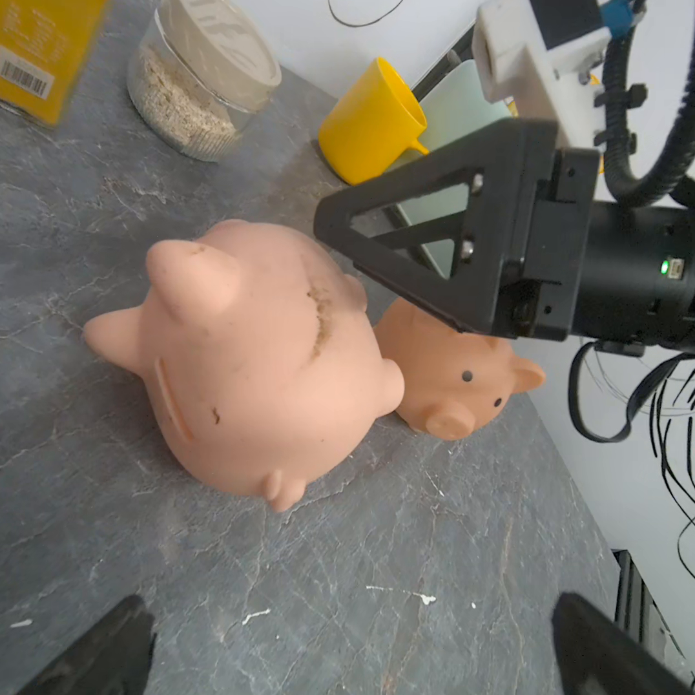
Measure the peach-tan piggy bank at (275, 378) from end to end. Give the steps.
Physical span ≈ 10.0 cm
Opposite edges: (154, 245), (346, 456)
Apparent span = sqrt((346 - 154)^2 + (456 - 245)^2) = 285 px
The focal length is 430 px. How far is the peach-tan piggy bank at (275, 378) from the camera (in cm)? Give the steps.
Depth = focal length * physical span / apparent span = 430 * 10.0 / 285 = 15.1 cm
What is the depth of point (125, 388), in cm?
20.4
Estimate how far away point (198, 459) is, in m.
0.163
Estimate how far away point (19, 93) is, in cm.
21.6
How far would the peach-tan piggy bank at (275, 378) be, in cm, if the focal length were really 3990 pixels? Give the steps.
Depth = focal length * physical span / apparent span = 3990 * 10.0 / 285 = 140.0 cm
